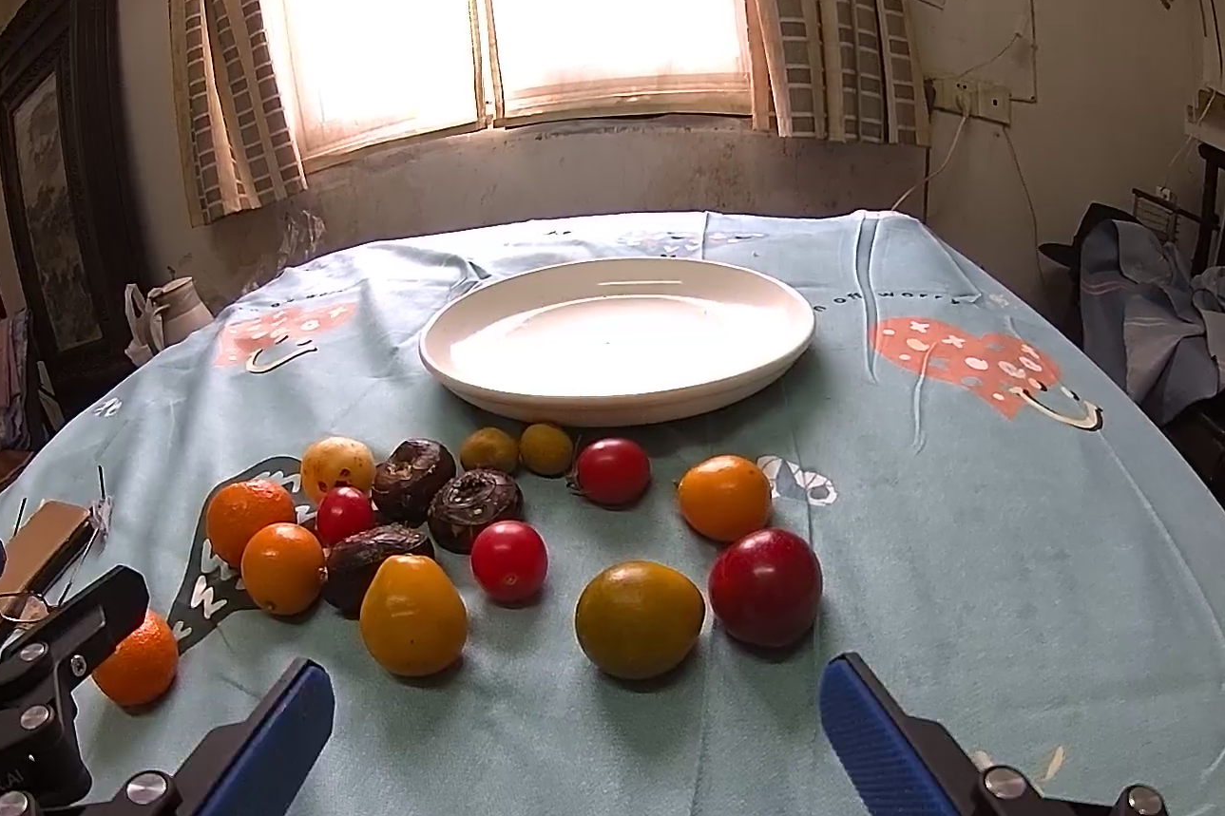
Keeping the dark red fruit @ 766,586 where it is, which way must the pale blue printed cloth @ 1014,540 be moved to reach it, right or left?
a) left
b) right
a
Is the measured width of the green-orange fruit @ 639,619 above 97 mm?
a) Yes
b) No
b
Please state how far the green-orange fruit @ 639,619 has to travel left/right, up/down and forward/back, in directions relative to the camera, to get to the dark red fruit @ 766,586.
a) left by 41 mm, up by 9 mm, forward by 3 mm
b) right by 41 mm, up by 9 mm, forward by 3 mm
b
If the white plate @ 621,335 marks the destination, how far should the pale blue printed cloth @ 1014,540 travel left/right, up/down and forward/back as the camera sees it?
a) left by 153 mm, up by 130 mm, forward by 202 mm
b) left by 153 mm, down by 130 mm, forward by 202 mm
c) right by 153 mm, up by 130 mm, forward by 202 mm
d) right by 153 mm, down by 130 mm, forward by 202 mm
a
